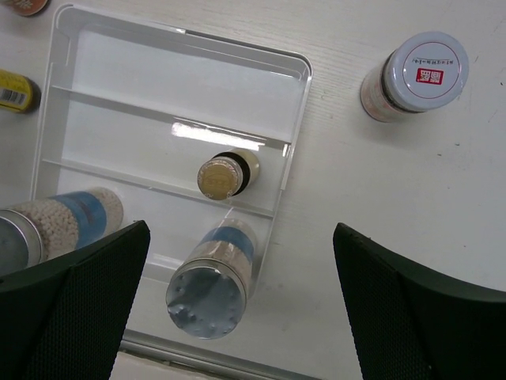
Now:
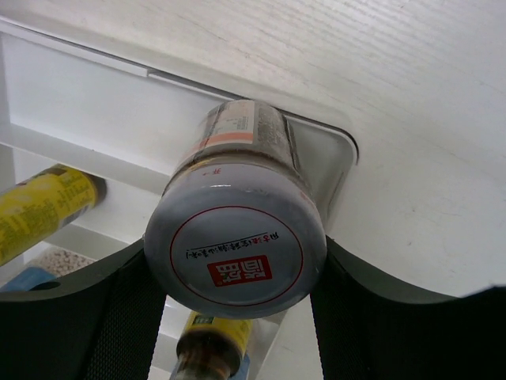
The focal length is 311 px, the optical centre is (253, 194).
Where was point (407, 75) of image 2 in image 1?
[290, 12]
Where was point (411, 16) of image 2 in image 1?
out of view
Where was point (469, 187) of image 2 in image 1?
[350, 66]
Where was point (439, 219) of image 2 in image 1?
[342, 93]
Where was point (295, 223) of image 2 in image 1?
moved
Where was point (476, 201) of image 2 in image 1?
[358, 74]
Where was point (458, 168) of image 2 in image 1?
[339, 56]
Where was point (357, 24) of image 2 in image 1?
out of view
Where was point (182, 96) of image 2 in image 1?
[163, 54]
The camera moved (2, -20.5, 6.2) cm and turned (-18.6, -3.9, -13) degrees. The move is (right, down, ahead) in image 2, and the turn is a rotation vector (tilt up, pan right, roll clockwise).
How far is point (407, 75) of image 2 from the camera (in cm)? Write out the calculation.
Match in image 1: (290, 12)
Lens distortion: small
Without the rotation = (290, 12) rotated by (18.6, 3.9, 13) degrees = (394, -145)
Disparity in y = -145 − 75 = -220 px
Pixels from centre = -145 − 194 = -339 px
Depth = (focal length × move down − pixels from centre × move ahead) ÷ disparity = (311 × (-20.5) − (-339) × 6.2) ÷ (-220) = (-6375.5 − (-2101.8)) ÷ (-220) = -4273.7 ÷ (-220) = 19.4 cm
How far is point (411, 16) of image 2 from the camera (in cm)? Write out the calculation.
Match in image 1: out of view, so can't triangulate
Estimated depth ≈ 17.8 cm
